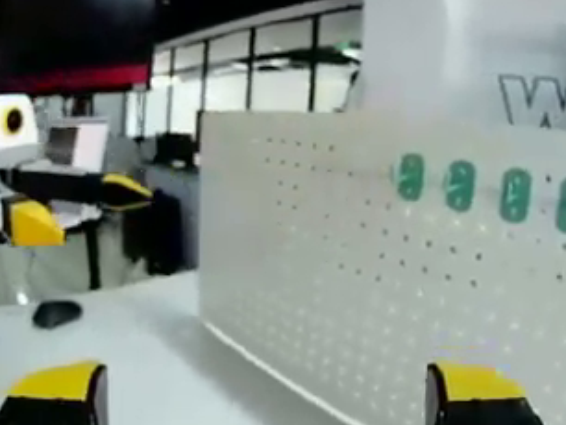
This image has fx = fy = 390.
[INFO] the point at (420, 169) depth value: 1.1 ft
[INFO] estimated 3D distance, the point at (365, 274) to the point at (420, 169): 0.4 ft
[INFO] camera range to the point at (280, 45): 14.5 ft
